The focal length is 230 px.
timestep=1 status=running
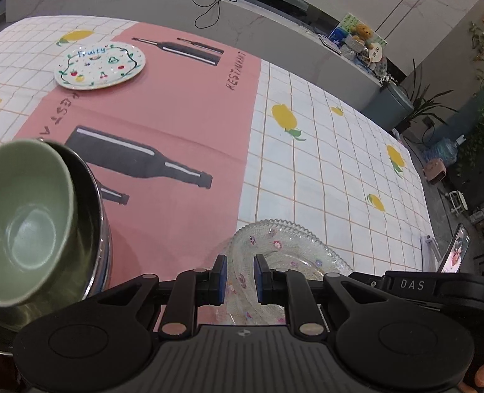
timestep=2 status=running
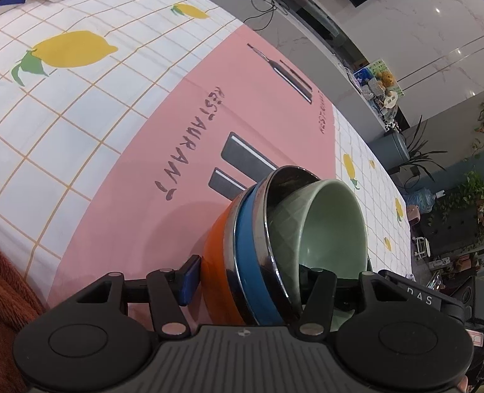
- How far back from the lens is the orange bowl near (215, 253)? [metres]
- 0.124 m.
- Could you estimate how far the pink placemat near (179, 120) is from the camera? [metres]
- 0.199 m.
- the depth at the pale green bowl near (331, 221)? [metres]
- 0.183 m.
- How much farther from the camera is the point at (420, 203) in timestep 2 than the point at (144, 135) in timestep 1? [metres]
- 1.789 m.
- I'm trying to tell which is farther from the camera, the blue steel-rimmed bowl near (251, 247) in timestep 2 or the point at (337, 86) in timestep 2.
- The point at (337, 86) in timestep 2.
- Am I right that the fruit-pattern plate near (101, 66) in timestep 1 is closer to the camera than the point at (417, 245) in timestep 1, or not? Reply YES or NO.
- YES.
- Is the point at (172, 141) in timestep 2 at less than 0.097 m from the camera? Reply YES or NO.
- NO.
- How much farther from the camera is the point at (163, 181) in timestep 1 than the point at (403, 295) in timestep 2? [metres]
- 0.166 m.
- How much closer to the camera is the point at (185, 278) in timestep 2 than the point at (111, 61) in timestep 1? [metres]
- 0.180 m.
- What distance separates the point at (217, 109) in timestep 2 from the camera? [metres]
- 0.235 m.
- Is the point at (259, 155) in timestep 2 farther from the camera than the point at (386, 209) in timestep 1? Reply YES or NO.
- NO.
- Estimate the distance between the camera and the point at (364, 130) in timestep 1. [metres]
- 0.504 m.
